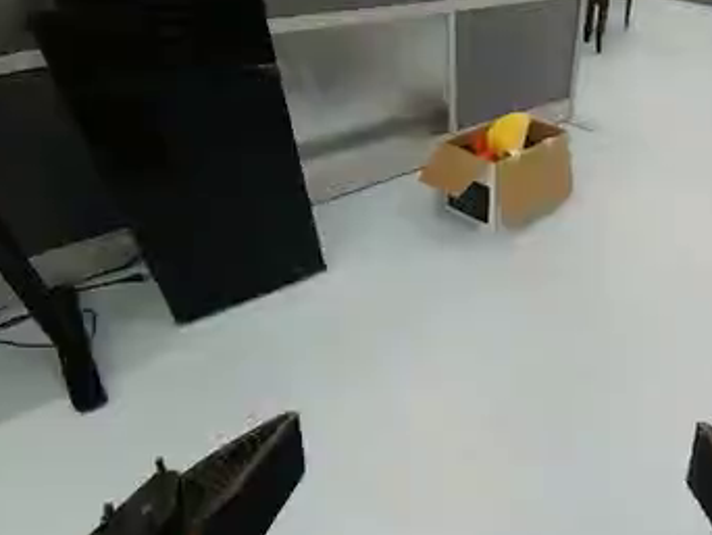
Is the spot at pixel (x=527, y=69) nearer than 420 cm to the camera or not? Yes
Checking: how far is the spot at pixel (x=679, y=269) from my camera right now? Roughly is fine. 150 cm
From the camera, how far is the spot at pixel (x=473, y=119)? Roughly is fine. 233 cm
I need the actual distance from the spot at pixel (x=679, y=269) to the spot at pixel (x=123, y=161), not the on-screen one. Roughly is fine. 162 cm
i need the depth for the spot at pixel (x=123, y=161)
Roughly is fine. 136 cm
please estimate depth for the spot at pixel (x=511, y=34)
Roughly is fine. 220 cm
